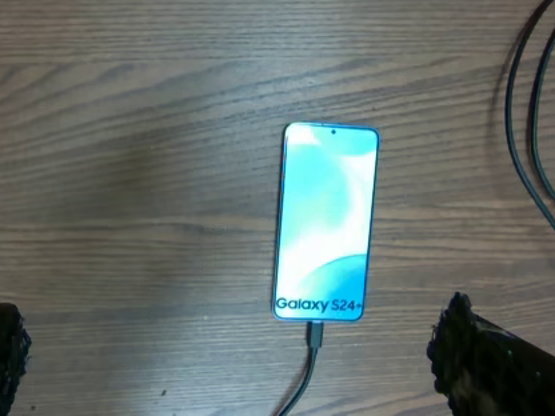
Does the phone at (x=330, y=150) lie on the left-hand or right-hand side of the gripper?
right
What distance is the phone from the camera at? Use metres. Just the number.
0.339
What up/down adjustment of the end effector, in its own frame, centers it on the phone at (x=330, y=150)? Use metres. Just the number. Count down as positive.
0.058
